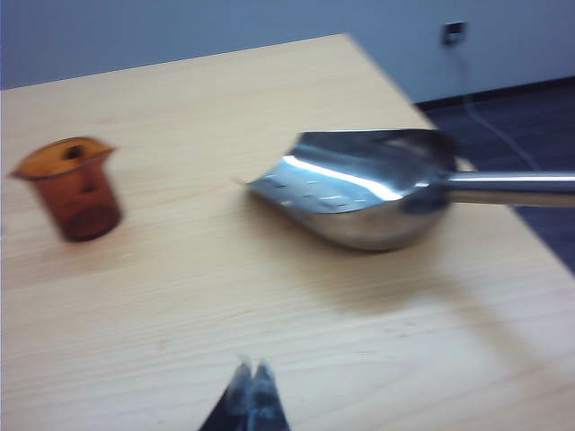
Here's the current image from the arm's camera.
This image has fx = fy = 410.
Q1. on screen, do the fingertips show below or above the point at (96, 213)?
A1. Below.

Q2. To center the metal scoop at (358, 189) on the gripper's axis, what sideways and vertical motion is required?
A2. Right: 0.056 m and down: 0.067 m.

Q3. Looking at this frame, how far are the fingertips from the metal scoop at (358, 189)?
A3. 0.235 m.

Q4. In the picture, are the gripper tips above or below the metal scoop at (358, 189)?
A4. Below.

